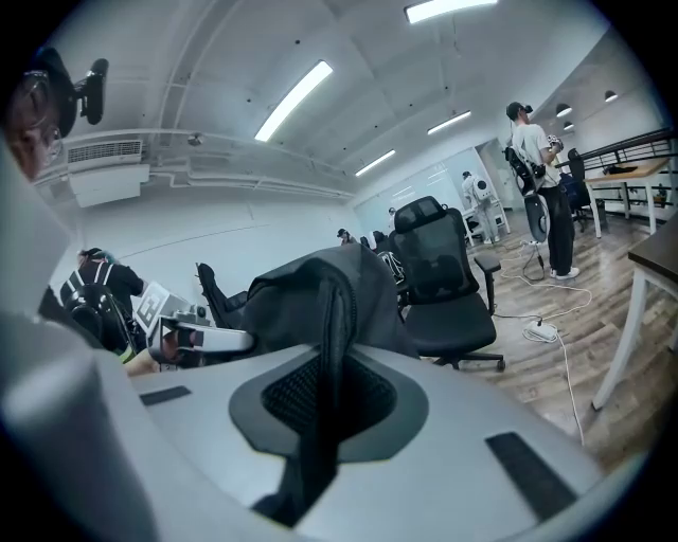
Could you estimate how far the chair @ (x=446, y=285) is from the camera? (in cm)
96.3 cm

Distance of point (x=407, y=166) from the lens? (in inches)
166.1 in

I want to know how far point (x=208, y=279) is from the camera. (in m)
1.604 m

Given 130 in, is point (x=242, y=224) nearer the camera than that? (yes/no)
yes

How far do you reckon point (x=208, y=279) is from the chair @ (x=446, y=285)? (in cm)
238.1 cm

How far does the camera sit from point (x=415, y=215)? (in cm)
102.2 cm

